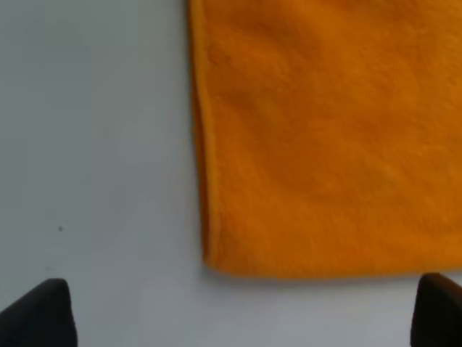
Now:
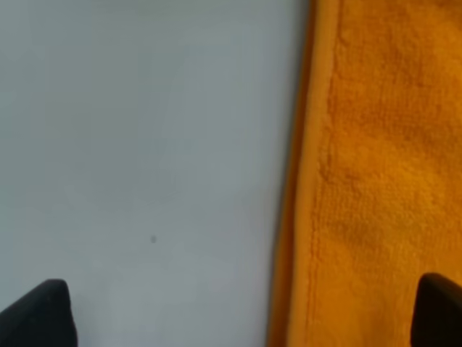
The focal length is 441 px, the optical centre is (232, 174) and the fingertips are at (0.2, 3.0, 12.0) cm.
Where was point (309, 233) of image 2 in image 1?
[209, 100]
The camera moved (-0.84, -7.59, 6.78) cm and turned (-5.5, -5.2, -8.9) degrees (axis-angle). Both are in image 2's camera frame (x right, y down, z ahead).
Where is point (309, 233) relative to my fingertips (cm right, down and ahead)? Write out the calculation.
In image 1: (209, 100)
Lens distortion: small
Corrected for the turn = (209, 100) rotated by (5.5, 5.2, 8.9) degrees = (264, 56)
Disparity in y = 56 - 233 = -177 px
Pixels from centre = 56 - 174 = -118 px
Depth = (focal length * move down - pixels from centre * move ahead) / disparity = (441 * (-7.59) - (-118) * 6.78) / (-177) = (-3347.19 - (-800.04)) / (-177) = -2547.15 / (-177) = 14.4 cm
Right of the camera = (x - centre x) * depth / focal length = (309 - 232) * 14.4 / 441 = 2.5 cm
Down from the camera = (y - centre y) * depth / focal length = (233 - 174) * 14.4 / 441 = 1.9 cm
From the fingertips = (right, down, depth) - fingertips = (2.5, 1.9, 14.4) - (0.2, 3.0, 12.0) = (2.3, -1.1, 2.4) cm
Between the fingers? no
